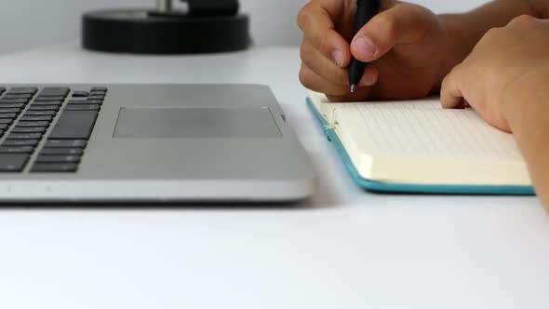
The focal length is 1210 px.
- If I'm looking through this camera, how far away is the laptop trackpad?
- about 57.4 cm
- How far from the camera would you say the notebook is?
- about 52.3 cm
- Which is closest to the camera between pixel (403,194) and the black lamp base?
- pixel (403,194)
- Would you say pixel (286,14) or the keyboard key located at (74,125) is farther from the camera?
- pixel (286,14)
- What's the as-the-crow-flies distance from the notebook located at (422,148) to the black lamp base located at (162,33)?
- about 53.4 cm
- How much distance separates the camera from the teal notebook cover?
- about 51.4 cm
